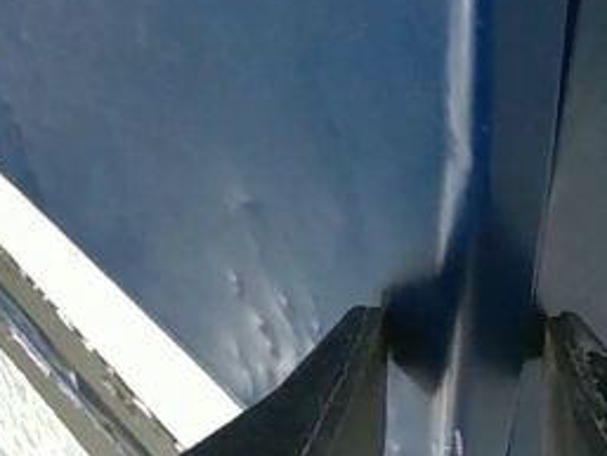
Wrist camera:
depth check: point column 244, row 291 vs point column 126, row 348, which is farther
Use a full sentence.
Given point column 244, row 291 and point column 126, row 348, the farther one from the lens is point column 126, row 348.
depth check: point column 235, row 374 vs point column 343, row 190, which is farther
Use a full sentence.
Given point column 235, row 374 and point column 343, row 190, the farther one from the lens is point column 235, row 374.
depth check: point column 38, row 161 vs point column 371, row 36, which is farther
Use a full sentence.
Given point column 38, row 161 and point column 371, row 36, the farther one from the lens is point column 38, row 161.
Report the point-to-point distance between point column 371, row 36 and point column 539, row 199. Use a full sentence.
As the crow flies, point column 371, row 36 to point column 539, row 199 is 0.028 m.
Is point column 539, row 199 more distant from the camera than 0.24 m? Return a boolean.
False
